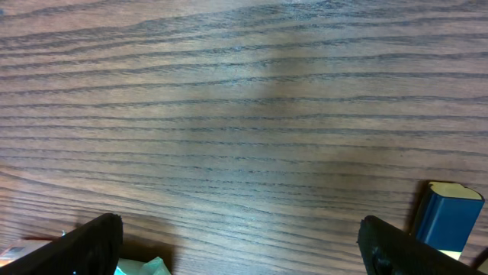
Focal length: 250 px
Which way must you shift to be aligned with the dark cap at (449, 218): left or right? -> The answer is right.
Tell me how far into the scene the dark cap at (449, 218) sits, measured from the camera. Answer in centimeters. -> The camera is 12.6 cm from the dark cap at (449, 218).
